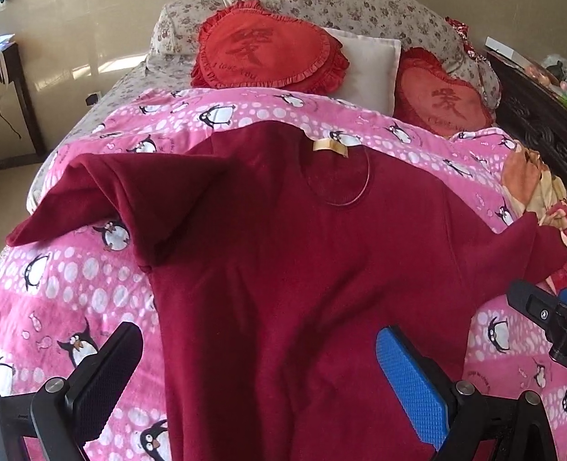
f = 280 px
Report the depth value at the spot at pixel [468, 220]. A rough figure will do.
The spot at pixel [468, 220] sits about 13 inches away.
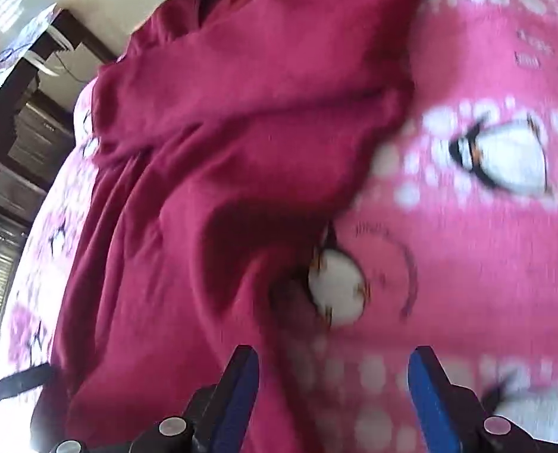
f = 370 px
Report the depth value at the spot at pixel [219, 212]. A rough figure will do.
The spot at pixel [219, 212] sits about 8 inches away.
